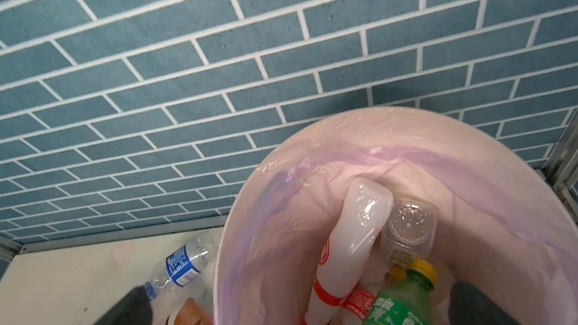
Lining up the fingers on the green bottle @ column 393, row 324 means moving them 9.8 cm right and 20.9 cm down.
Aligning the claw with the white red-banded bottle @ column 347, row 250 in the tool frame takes 6.3 cm right and 19.2 cm down.
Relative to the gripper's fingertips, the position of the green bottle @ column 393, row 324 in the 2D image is lower.
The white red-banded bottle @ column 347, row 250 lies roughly 28.0 cm from the fingertips.
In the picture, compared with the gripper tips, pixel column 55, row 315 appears lower.
